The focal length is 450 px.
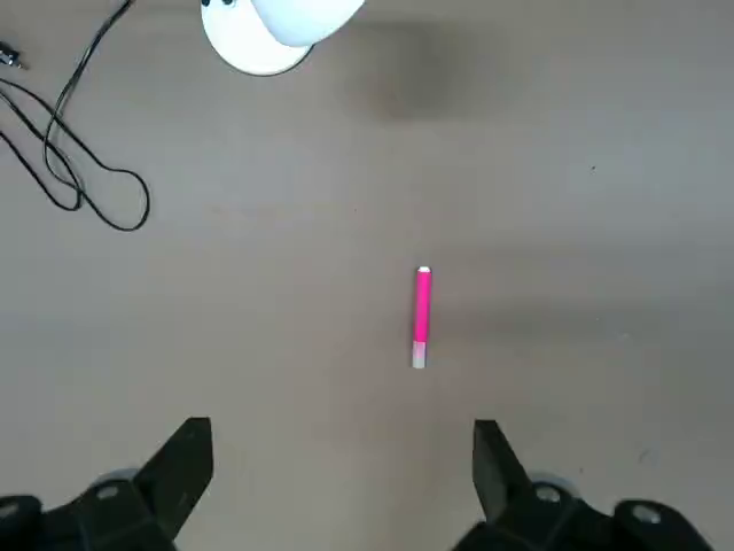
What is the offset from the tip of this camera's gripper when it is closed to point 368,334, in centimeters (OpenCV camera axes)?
(0.8, 1.8, 42.8)

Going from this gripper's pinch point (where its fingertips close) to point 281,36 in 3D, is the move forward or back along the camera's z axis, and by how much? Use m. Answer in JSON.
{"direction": "forward", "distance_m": 0.138}

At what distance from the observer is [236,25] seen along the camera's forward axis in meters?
0.518

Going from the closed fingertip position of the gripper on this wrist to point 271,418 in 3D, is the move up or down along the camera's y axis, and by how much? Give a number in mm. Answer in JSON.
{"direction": "down", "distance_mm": 135}

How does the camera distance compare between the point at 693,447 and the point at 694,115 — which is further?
the point at 693,447

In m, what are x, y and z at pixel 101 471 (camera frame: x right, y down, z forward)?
(-0.376, 0.266, 0.620)

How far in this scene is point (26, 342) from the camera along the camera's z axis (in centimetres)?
59.4

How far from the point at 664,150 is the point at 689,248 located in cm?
12.8

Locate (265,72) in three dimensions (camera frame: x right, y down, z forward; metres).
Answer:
(-0.125, -0.251, 0.532)

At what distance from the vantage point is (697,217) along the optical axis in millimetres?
556

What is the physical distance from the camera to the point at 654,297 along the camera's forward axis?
1.877 feet

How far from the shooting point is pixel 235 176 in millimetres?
557

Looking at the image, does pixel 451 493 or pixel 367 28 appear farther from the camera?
pixel 451 493

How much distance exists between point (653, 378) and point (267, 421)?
0.521 metres

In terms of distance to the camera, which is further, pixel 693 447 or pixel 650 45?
pixel 693 447

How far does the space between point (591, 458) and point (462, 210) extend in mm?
384

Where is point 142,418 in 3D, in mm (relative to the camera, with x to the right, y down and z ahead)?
(-311, 188, 607)

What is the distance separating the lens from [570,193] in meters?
0.554

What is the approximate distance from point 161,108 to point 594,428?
70.1 cm

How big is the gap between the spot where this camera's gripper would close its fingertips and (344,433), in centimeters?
47.7

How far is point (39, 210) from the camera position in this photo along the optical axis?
1.861 feet

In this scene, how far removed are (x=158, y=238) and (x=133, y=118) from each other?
0.491ft

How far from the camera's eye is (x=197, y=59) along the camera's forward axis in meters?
0.537

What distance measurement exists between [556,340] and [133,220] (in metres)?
0.570

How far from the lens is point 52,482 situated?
2.045 feet
